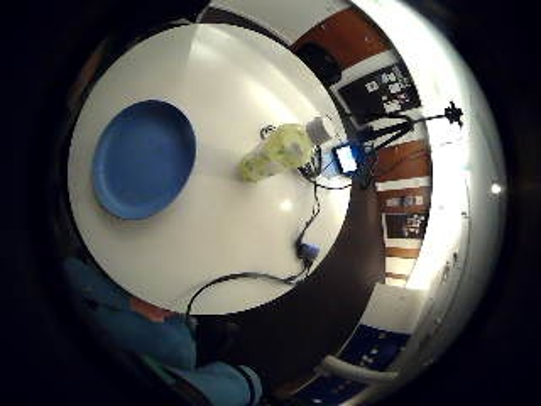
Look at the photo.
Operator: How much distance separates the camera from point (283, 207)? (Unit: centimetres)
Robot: 34.3cm
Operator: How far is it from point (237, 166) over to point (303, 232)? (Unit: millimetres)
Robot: 261mm
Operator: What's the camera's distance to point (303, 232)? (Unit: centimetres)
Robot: 36.8cm
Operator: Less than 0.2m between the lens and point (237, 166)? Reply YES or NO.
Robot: NO
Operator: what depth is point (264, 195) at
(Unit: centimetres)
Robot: 31.3cm
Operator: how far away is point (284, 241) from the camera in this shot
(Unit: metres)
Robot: 0.338m
